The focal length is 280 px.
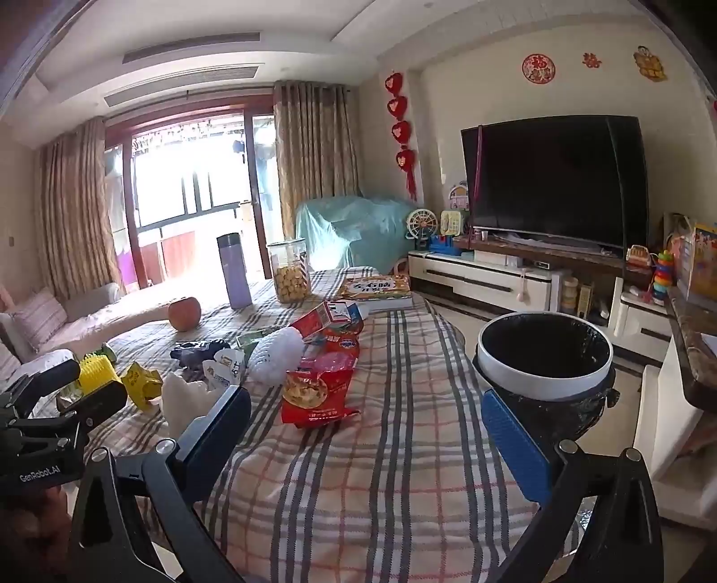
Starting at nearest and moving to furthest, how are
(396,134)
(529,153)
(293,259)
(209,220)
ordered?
1. (293,259)
2. (529,153)
3. (396,134)
4. (209,220)

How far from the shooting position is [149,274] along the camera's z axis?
9.410 ft

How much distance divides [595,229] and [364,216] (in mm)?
1728

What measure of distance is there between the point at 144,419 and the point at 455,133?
92.65 inches

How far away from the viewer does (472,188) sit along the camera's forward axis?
1.562 meters

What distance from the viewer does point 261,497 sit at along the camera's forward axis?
0.180 meters

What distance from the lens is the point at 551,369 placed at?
37.2 centimetres

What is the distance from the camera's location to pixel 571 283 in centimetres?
111.7

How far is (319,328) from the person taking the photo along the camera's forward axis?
0.378 m

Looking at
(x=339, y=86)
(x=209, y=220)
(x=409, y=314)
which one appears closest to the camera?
(x=409, y=314)

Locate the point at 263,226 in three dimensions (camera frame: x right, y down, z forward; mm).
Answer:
(-1034, -831, 2610)

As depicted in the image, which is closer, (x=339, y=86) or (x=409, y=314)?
(x=409, y=314)

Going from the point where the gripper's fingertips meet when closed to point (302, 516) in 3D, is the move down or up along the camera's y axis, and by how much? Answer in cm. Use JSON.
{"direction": "down", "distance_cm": 12.6}

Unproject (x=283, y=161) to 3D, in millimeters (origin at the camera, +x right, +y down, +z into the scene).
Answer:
(-786, -1420, 2334)

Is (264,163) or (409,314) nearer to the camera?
(409,314)

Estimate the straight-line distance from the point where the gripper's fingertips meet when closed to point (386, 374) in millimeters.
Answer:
223

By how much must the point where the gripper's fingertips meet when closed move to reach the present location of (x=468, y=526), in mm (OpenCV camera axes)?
(74, 122, 13)

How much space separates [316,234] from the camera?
7.613ft

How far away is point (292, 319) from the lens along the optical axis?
1.822ft

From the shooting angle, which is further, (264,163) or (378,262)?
(264,163)

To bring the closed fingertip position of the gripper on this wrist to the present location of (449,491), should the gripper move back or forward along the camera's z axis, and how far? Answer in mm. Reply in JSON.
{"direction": "forward", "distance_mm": 46}

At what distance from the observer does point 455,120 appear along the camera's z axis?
169.8 centimetres

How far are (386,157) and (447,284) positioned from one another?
1542mm

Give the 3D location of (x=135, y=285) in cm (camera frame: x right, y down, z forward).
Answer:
(-229.3, -22.6, 205.5)

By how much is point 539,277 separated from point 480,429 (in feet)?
4.359

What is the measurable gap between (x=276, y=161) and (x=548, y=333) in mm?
2736

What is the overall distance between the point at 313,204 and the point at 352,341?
2348 mm
